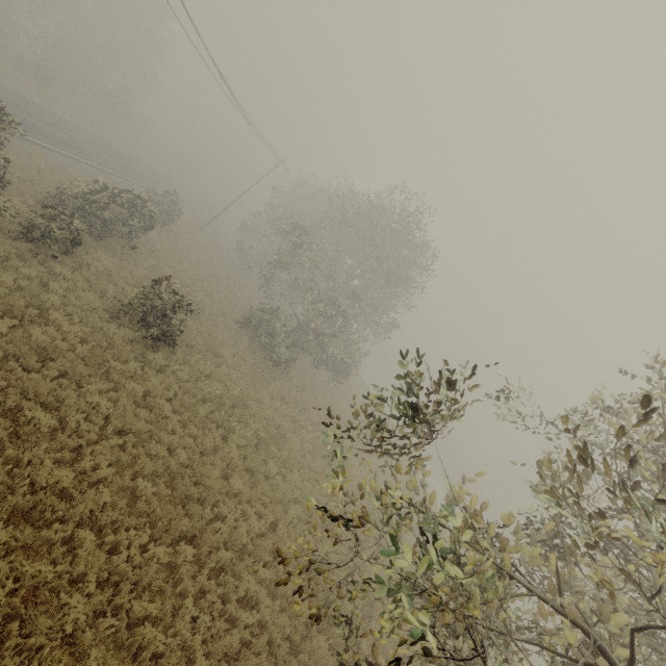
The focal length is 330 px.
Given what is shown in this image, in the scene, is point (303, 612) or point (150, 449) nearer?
point (303, 612)

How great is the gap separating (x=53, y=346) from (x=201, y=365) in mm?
6326

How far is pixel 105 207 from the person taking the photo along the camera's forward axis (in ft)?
53.9

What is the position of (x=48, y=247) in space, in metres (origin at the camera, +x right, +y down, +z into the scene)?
(-10.99, -3.32, 12.86)

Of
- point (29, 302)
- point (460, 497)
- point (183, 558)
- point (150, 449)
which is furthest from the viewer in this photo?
point (29, 302)

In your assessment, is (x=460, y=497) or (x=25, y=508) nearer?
(x=460, y=497)

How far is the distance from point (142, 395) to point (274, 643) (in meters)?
8.46

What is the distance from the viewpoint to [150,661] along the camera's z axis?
6629 mm

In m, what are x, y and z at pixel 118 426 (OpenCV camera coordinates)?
(-6.33, 2.74, 9.81)

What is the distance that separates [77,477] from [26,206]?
12.3 meters

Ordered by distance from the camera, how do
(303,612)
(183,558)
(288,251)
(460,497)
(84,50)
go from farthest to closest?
(84,50) → (288,251) → (183,558) → (460,497) → (303,612)

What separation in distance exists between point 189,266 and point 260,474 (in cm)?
1768

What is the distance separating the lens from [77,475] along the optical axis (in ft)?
26.8

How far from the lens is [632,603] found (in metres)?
4.88

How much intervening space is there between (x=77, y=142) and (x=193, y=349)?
75.5 feet

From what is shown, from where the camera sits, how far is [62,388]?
9.48m

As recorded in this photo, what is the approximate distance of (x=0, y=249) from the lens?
11578 mm

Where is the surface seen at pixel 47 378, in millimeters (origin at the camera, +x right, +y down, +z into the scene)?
(-8042, 1274, 9375)

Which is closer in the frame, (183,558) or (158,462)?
(183,558)

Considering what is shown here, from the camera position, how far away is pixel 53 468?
7.61m
